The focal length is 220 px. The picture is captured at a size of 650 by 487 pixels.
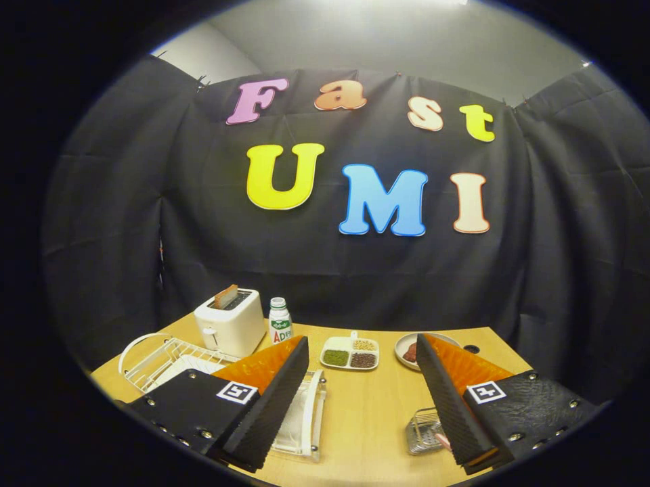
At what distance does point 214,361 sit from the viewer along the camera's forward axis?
1.396 ft

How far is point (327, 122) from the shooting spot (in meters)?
0.835

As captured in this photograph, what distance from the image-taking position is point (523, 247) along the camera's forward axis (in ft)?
2.272

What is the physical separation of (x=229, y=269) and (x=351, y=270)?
49.9 cm

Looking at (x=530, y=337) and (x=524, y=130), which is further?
(x=524, y=130)

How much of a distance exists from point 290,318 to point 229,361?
0.686 ft

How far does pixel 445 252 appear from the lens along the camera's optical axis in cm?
78.9

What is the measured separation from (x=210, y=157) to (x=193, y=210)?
0.277m

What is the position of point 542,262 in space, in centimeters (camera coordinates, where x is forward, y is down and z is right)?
(60.4, 8.5, 91.3)

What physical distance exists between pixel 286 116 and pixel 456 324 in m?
1.295

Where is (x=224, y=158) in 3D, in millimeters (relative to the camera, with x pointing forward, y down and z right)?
(853, -429, -466)

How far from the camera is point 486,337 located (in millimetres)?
518

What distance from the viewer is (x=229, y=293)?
0.549 meters

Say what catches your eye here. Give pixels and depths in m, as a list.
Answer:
- table (369,412): 0.303 m

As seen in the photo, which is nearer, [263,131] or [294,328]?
[294,328]

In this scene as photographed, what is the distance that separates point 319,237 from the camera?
84.6cm

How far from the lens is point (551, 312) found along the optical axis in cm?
49.7

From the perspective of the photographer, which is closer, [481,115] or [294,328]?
[294,328]
